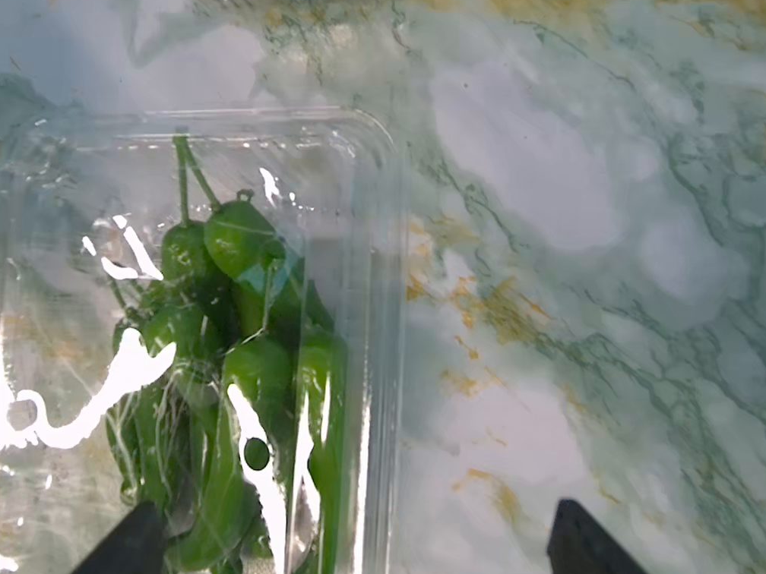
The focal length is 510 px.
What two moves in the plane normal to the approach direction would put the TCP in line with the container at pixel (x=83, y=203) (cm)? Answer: left by 12 cm, up by 0 cm
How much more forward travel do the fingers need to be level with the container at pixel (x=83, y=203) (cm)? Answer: about 15 cm
